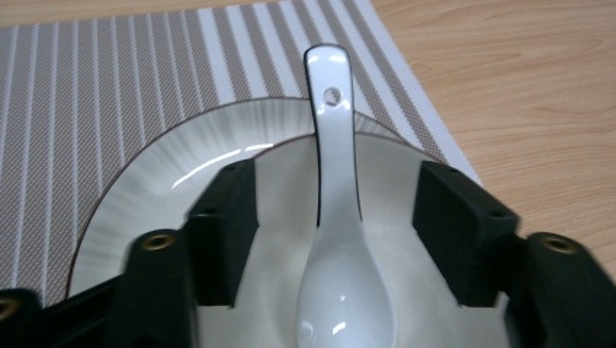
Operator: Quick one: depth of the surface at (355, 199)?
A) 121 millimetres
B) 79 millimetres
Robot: A) 121 millimetres
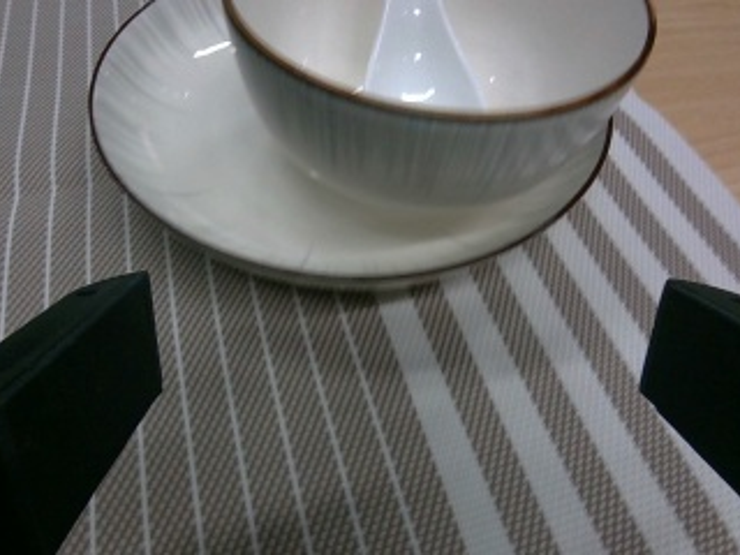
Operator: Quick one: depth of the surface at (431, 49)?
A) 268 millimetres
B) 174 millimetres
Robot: B) 174 millimetres
